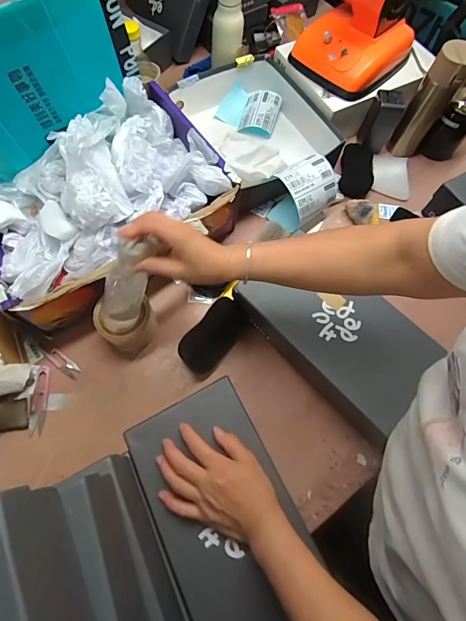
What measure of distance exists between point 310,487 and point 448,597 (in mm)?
311

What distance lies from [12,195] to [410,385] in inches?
27.58

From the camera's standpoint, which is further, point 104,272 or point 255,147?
point 255,147

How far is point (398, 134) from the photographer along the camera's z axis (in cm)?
75.5

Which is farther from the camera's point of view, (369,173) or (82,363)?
(369,173)

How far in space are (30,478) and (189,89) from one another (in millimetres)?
768

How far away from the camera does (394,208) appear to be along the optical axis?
737 millimetres

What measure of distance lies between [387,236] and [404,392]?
0.785ft

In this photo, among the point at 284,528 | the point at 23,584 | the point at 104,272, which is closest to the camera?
the point at 23,584

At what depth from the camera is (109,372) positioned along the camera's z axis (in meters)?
0.65

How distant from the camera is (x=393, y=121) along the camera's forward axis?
2.341 feet

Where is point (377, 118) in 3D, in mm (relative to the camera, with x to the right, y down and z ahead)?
(284, -383, 695)

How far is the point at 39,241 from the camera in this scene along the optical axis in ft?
1.86

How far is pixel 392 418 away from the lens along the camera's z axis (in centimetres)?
53.9

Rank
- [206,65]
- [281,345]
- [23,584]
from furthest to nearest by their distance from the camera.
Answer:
1. [206,65]
2. [281,345]
3. [23,584]

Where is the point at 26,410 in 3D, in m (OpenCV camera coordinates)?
(-0.326, 0.148, 0.606)

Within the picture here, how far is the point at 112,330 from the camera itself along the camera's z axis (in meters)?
0.57

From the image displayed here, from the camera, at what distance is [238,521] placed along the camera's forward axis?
471 millimetres

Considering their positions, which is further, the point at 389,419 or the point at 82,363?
the point at 82,363

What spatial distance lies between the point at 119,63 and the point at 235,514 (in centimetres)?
67.7

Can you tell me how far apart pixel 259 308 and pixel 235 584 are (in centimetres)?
32.7

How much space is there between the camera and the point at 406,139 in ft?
2.48

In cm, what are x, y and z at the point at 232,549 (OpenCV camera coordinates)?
(-0.4, 27.3, 50.1)
